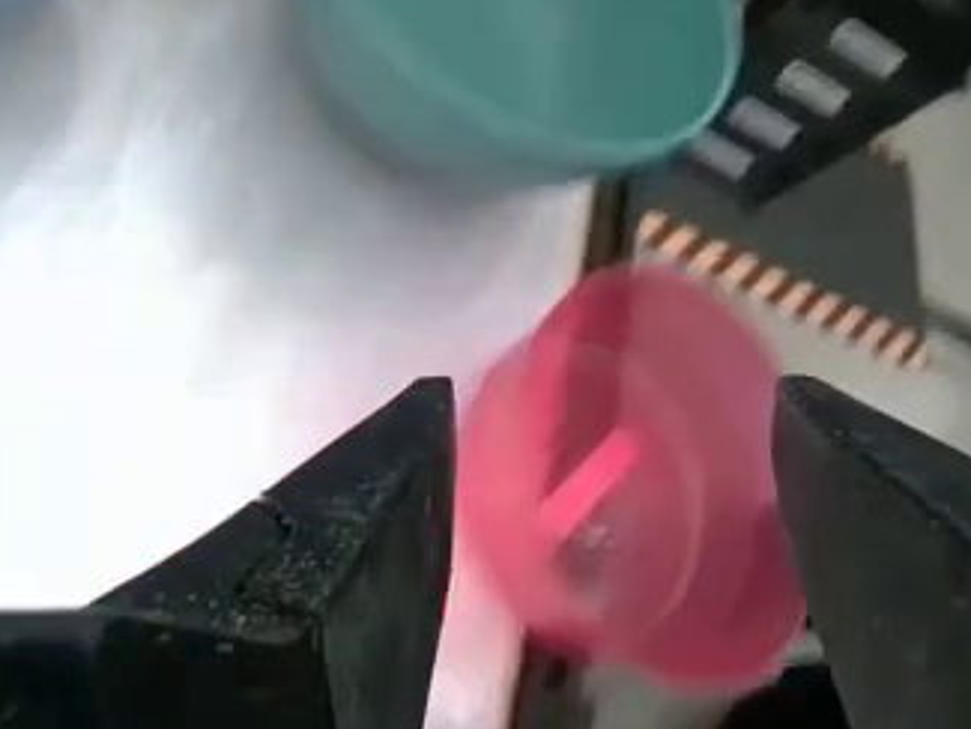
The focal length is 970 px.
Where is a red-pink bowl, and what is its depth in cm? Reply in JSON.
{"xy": [628, 500], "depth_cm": 31.7}
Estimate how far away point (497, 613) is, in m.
0.285
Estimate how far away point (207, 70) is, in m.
0.304
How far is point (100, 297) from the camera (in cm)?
25.9
